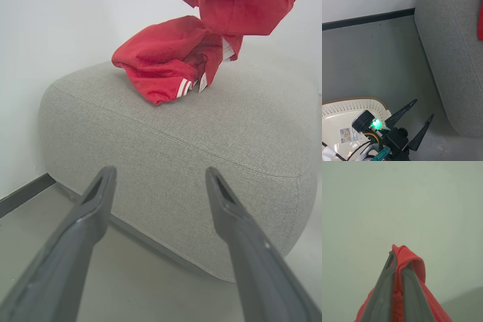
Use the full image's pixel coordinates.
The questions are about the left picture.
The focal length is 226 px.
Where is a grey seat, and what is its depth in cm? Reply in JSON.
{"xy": [184, 142], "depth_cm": 34.9}
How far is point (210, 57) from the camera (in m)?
0.396
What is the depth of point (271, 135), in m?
0.357
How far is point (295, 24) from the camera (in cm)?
133.0
